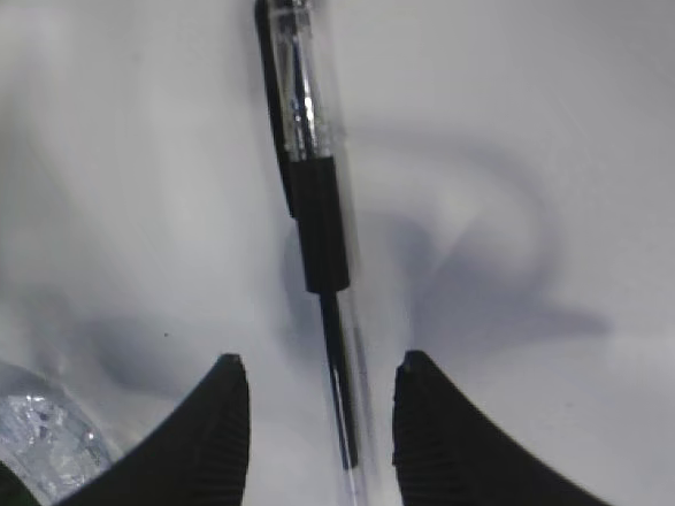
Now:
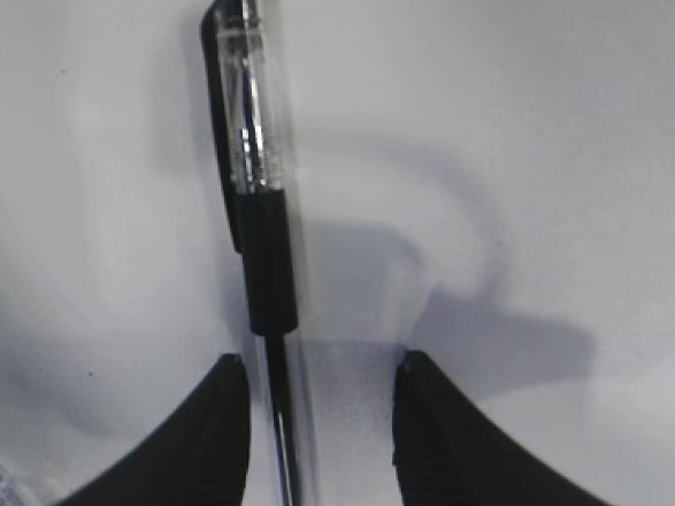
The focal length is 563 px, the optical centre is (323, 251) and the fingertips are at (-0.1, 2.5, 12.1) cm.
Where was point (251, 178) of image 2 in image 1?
[302, 146]
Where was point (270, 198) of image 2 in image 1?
[321, 164]
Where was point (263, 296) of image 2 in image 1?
[317, 256]
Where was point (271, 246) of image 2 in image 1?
[323, 210]
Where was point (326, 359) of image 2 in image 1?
[378, 317]
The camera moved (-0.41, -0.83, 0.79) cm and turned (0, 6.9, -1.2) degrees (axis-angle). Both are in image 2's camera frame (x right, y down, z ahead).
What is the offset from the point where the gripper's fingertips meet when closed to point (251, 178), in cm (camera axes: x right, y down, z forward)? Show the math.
Match in image 1: (302, 146)
Lens distortion: small
With the camera's turn undone = (302, 146) rotated by (0, -6.9, 1.2) degrees = (236, 144)
Shift in y = 144 − 178 = -34 px
Pixels from centre = 144 − 251 = -107 px
Depth = (focal length × move down − pixels from centre × move ahead) ÷ shift = (563 × (-0.83) − (-107) × 0.79) ÷ (-34) = (-467.29 − (-84.53)) ÷ (-34) = -382.76 ÷ (-34) = 11.3 cm
Right of the camera = (x − centre x) × depth ÷ focal length = (251 − 323) × 11.3 ÷ 563 = -1.4 cm
Down from the camera = (y − centre y) × depth ÷ focal length = (178 − 251) × 11.3 ÷ 563 = -1.5 cm
Offset = (right, down, depth) − fingertips = (-1.4, -1.5, 11.3) − (-0.1, 2.5, 12.1) = (-1.3, -4.0, -0.8) cm
Between the fingers? no
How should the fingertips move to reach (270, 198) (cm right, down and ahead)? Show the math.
Match in image 1: (321, 164)
Lens distortion: small
With the camera's turn undone = (321, 164) rotated by (0, -6.9, 1.2) degrees = (255, 163)
Shift in y = 163 − 198 = -35 px
Pixels from centre = 163 − 251 = -88 px
Depth = (focal length × move down − pixels from centre × move ahead) ÷ shift = (563 × (-0.83) − (-88) × 0.79) ÷ (-35) = (-467.29 − (-69.52)) ÷ (-35) = -397.77 ÷ (-35) = 11.4 cm
Right of the camera = (x − centre x) × depth ÷ focal length = (270 − 323) × 11.4 ÷ 563 = -1.1 cm
Down from the camera = (y − centre y) × depth ÷ focal length = (198 − 251) × 11.4 ÷ 563 = -1.1 cm
Offset = (right, down, depth) − fingertips = (-1.1, -1.1, 11.4) − (-0.1, 2.5, 12.1) = (-1.0, -3.6, -0.7) cm
Between the fingers? no
